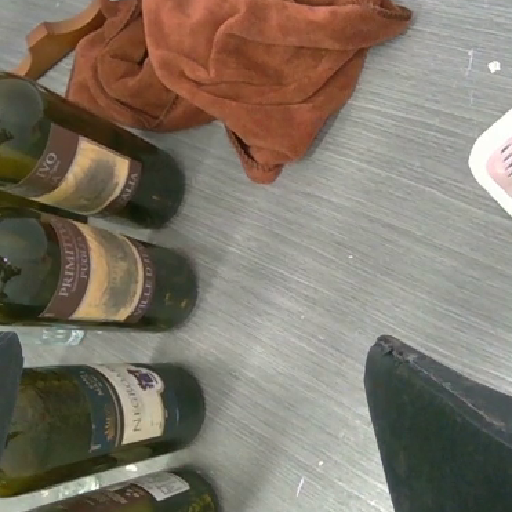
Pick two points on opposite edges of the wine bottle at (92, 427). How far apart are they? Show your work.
Real span ≈ 6.9 cm
Edges: (76, 366), (104, 469)
Span in the image = √((104 − 76)² + (469 − 366)²) = 107 px
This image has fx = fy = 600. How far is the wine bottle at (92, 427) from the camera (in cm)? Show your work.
Distance from the camera = focal length × real span / span in the image = 600 × 6.9 / 107 = 38.7 cm
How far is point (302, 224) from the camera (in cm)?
46.5
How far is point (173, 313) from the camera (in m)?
0.478
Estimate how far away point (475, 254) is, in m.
0.402
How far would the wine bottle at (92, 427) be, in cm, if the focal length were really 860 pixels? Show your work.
Distance from the camera = focal length × real span / span in the image = 860 × 6.9 / 107 = 55.5 cm
